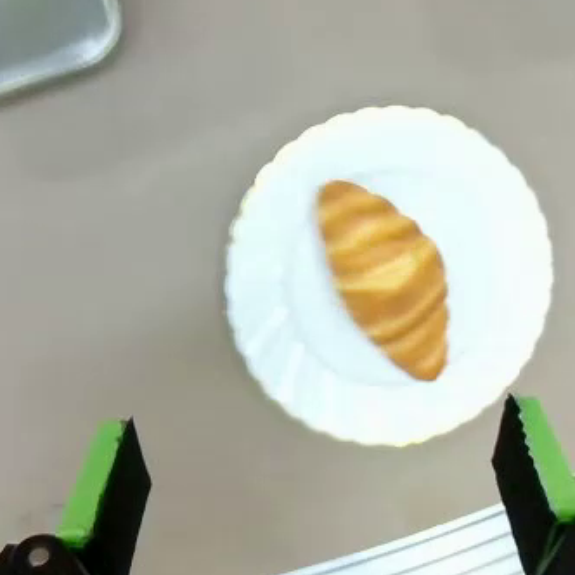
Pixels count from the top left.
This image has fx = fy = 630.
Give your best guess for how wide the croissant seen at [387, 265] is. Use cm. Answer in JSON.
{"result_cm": 6.6}
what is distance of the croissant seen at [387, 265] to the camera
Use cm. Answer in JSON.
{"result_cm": 38.0}
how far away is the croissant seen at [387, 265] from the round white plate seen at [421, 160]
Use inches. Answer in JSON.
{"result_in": 3.1}
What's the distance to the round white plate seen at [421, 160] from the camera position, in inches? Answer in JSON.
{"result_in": 15.9}
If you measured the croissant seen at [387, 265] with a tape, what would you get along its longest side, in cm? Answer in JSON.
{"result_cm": 14.2}
